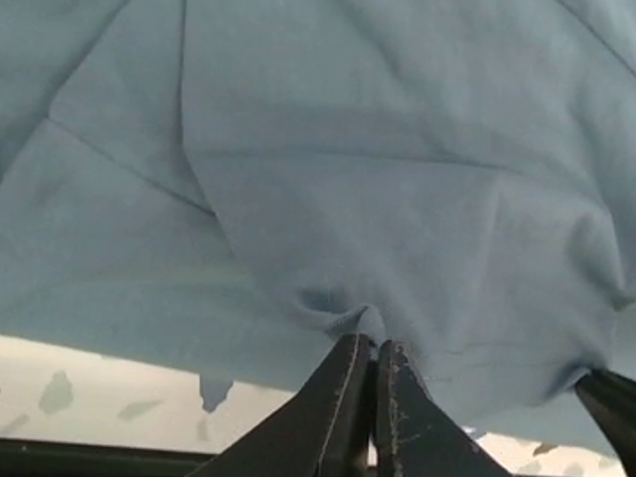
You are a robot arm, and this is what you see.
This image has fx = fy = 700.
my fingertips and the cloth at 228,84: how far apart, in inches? 4.0in.
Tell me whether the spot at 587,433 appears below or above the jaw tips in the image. Below.
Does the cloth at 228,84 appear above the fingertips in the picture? Yes.
